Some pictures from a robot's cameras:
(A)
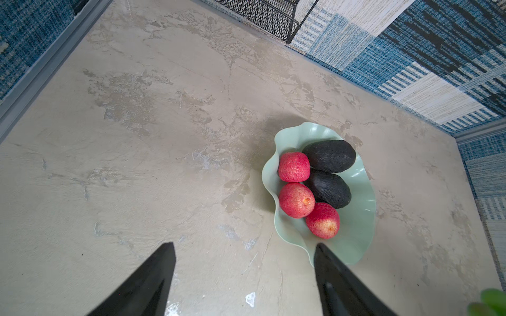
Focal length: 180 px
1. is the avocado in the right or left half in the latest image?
right
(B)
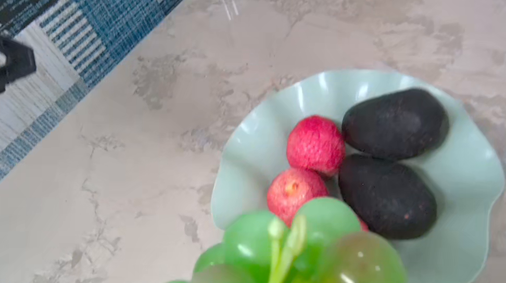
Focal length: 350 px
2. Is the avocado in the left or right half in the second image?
right
